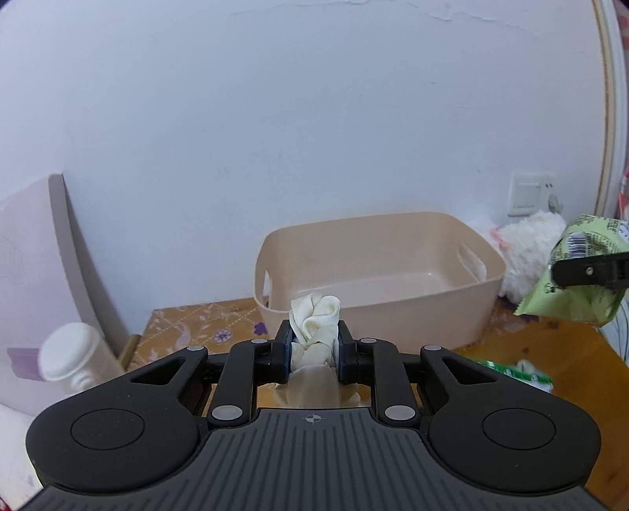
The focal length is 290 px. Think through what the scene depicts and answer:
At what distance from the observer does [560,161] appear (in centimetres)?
45.6

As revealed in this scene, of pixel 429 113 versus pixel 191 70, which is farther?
pixel 429 113

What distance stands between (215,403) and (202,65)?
1.344 ft

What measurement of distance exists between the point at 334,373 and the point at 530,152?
1.924 feet

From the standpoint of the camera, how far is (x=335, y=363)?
0.118 m

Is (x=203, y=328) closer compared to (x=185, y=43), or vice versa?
(x=185, y=43)

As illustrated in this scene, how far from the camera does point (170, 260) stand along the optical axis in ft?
1.458

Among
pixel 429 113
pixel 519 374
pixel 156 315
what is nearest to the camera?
pixel 519 374

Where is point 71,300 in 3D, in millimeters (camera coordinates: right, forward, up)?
(-395, 351, -62)

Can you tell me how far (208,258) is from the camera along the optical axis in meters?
0.454

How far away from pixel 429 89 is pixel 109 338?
75.0 cm

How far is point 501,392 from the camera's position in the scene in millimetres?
62

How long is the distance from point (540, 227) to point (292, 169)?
39.2 cm

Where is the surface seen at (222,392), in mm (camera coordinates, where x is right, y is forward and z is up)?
(-25, 70, -34)

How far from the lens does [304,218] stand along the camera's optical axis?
0.447 m

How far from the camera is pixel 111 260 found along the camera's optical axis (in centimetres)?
42.3

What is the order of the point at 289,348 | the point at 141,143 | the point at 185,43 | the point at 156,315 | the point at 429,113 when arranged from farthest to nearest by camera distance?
the point at 156,315, the point at 429,113, the point at 141,143, the point at 185,43, the point at 289,348

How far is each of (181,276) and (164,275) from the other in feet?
0.102

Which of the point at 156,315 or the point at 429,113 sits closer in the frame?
the point at 429,113

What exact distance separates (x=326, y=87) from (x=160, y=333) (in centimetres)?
45.2

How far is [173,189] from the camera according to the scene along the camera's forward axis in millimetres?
391

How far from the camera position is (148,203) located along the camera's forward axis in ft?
1.289

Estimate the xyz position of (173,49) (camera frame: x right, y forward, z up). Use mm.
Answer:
(-196, 291, 291)
